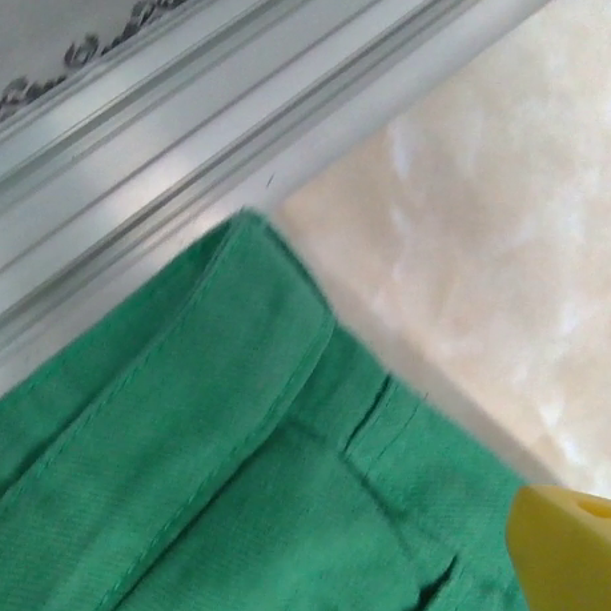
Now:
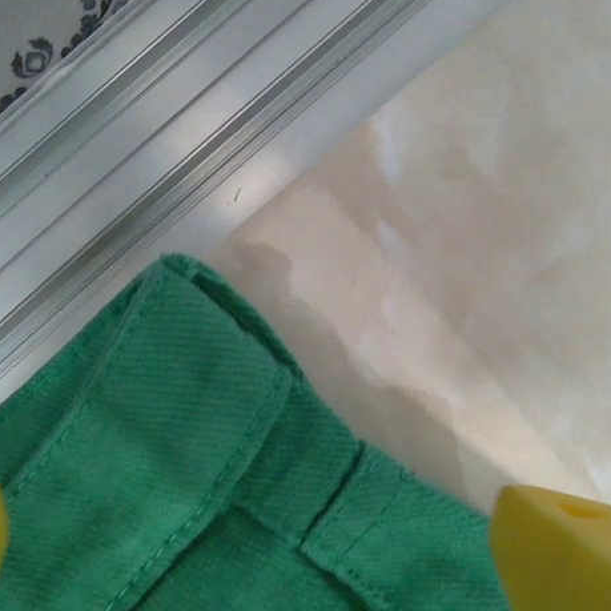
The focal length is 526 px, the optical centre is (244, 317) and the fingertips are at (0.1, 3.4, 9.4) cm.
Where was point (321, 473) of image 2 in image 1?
[360, 392]
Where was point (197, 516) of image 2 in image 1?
[263, 425]
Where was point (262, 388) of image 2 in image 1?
[315, 322]
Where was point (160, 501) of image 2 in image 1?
[233, 412]
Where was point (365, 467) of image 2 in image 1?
[392, 390]
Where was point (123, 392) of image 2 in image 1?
[212, 316]
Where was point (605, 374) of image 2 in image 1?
[549, 334]
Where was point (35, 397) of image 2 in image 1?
[113, 328]
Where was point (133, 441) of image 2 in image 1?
[216, 357]
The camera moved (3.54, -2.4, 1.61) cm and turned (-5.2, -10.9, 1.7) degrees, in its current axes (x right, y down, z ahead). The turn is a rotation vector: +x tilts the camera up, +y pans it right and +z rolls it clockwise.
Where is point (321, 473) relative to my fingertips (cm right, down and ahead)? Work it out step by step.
In image 1: (360, 392)
Lens distortion: small
Without the rotation = (360, 392) rotated by (5.2, 10.9, -1.7) degrees = (471, 342)
Parallax in x = 471 - 321 = 150 px
Pixels from centre = 471 - 244 = 227 px
Depth = (focal length * move right - pixels from centre * move ahead) / parallax = (526 * 3.54 - 227 * 1.61) / 150 = (1862.04 - 365.47) / 150 = 1496.57 / 150 = 10.0 cm
Right of the camera = (x - centre x) * depth / focal length = (321 - 244) * 10.0 / 526 = 1.5 cm
Down from the camera = (y - centre y) * depth / focal length = (473 - 317) * 10.0 / 526 = 3.0 cm
Offset = (right, down, depth) - fingertips = (1.5, 3.0, 10.0) - (0.1, 3.4, 9.4) = (1.4, -0.4, 0.6) cm
Would closing now pinch that exact spot? maybe
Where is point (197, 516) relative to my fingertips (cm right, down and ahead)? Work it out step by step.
In image 1: (263, 425)
Lens distortion: small
Without the rotation = (263, 425) rotated by (5.2, 10.9, -1.7) degrees = (367, 376)
Parallax in x = 367 - 197 = 170 px
Pixels from centre = 367 - 244 = 123 px
Depth = (focal length * move right - pixels from centre * move ahead) / parallax = (526 * 3.54 - 123 * 1.61) / 170 = (1862.04 - 198.03) / 170 = 1664.01 / 170 = 9.8 cm
Right of the camera = (x - centre x) * depth / focal length = (197 - 244) * 9.8 / 526 = -0.9 cm
Down from the camera = (y - centre y) * depth / focal length = (516 - 317) * 9.8 / 526 = 3.7 cm
Offset = (right, down, depth) - fingertips = (-0.9, 3.7, 9.8) - (0.1, 3.4, 9.4) = (-1.0, 0.3, 0.4) cm
Would closing now pinch that exact spot? yes
